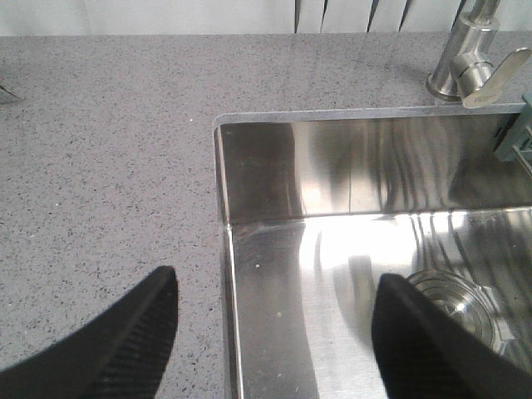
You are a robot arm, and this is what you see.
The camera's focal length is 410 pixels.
> Find the gripper displacement, left-right and up-down in the camera view, that aligns it with the steel faucet. Report lengths in centimetres.
right by 22.9 centimetres / up by 1.4 centimetres
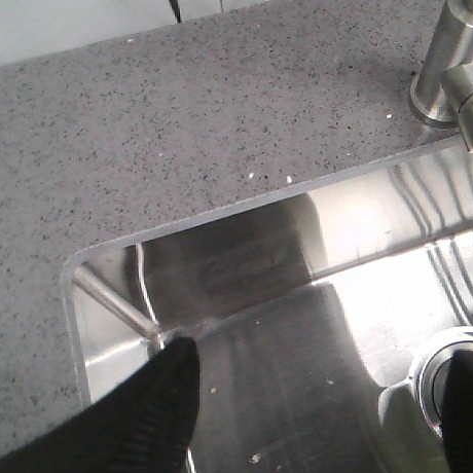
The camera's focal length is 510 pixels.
> Find the gripper displacement, left-right and up-down in the camera view, that aligns it with the round drain. Report lengths in centimetres.
right by 13.2 centimetres / down by 24.2 centimetres
